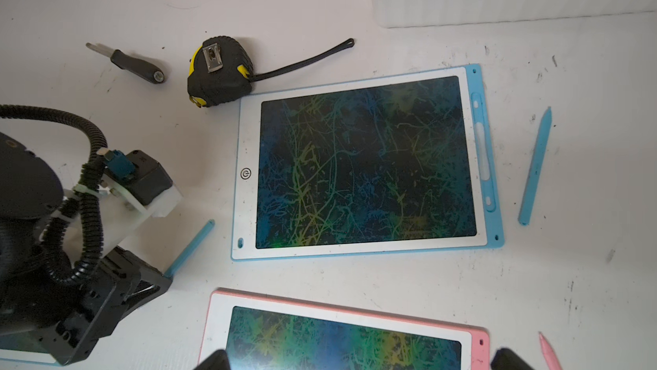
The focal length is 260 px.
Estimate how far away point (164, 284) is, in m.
0.282
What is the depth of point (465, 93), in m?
0.286
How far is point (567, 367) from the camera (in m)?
0.227
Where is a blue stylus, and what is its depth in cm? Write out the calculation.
Pixel: (526, 206)
Opposite edges: (522, 224), (549, 107)
Span in the image = sqrt((549 - 522)**2 + (224 - 107)**2) = 120 px
Physical span ~ 12.0 cm
Depth = focal length * physical span / span in the image = 260 * 12.0 / 120 = 26.0 cm
